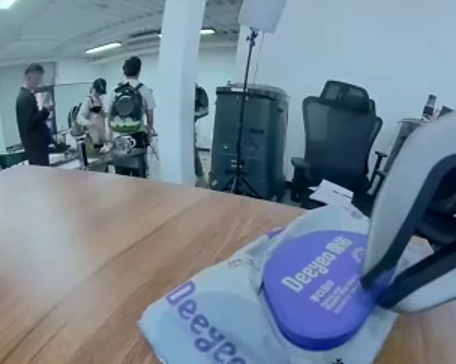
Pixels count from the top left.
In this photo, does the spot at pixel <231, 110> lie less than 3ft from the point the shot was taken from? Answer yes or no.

no

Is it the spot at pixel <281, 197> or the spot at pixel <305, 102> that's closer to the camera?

the spot at pixel <305, 102>

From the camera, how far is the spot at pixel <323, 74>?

7.3ft

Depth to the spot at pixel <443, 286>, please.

0.2ft

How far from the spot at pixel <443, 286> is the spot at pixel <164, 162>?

7.6ft

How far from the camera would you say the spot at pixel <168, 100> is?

6.9ft

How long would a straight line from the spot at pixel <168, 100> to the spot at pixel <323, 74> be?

4.8ft

